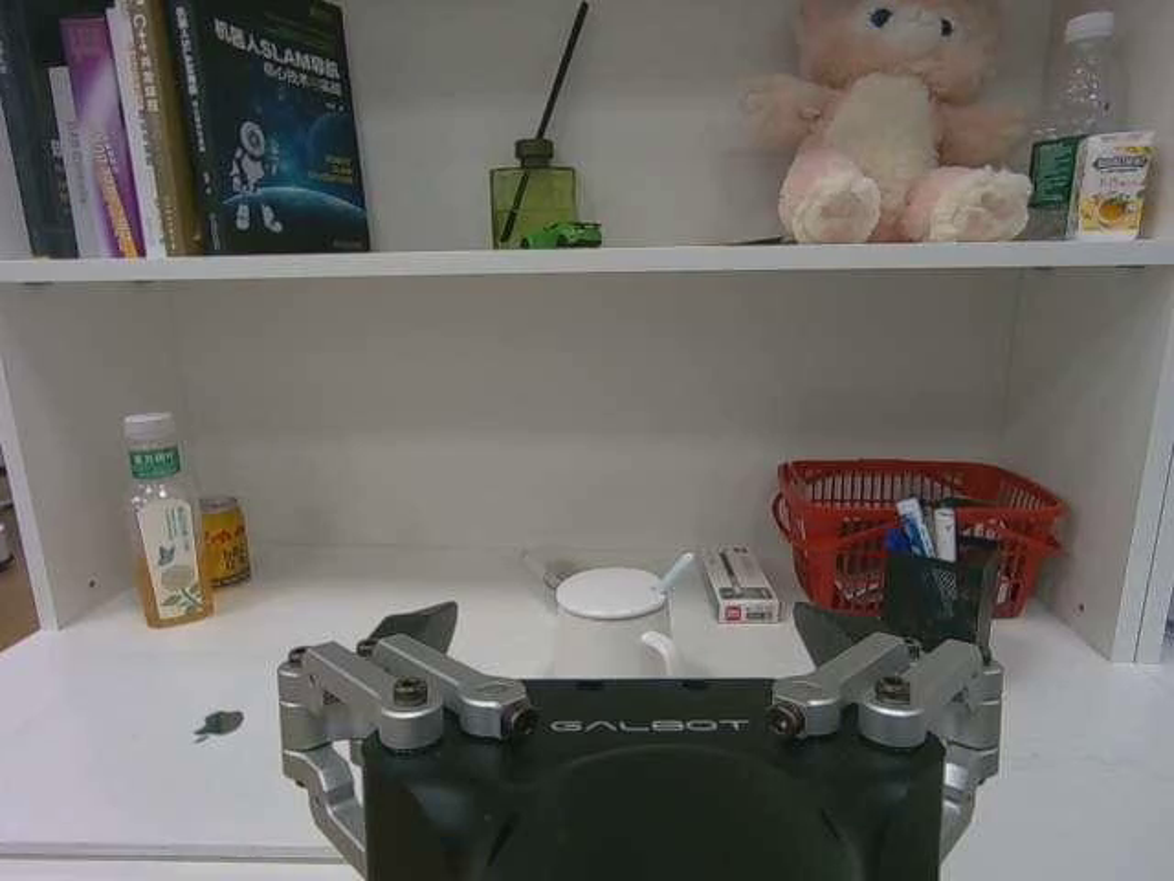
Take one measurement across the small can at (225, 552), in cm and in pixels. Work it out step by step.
True span ≈ 9.3 cm
Edge pixels: (219, 498), (229, 584)
Span in the image = √((229 − 219)² + (584 − 498)²) = 87 px
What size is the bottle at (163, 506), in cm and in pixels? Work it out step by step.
True span ≈ 20.5 cm
Edge pixels: (150, 414), (180, 623)
Span in the image = √((180 − 150)² + (623 − 414)²) = 211 px
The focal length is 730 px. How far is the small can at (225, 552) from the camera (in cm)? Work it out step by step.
Distance from the camera = focal length × true span ÷ span in the image = 730 × 9.3 ÷ 87 = 78.0 cm
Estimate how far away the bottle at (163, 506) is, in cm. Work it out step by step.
Distance from the camera = focal length × true span ÷ span in the image = 730 × 20.5 ÷ 211 = 70.9 cm
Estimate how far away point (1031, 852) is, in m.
0.414
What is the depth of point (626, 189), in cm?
77.9
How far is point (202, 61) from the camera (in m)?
0.612
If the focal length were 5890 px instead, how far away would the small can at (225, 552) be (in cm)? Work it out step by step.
Distance from the camera = focal length × true span ÷ span in the image = 5890 × 9.3 ÷ 87 = 629.6 cm
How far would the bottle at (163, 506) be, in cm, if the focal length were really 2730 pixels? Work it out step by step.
Distance from the camera = focal length × true span ÷ span in the image = 2730 × 20.5 ÷ 211 = 265.2 cm
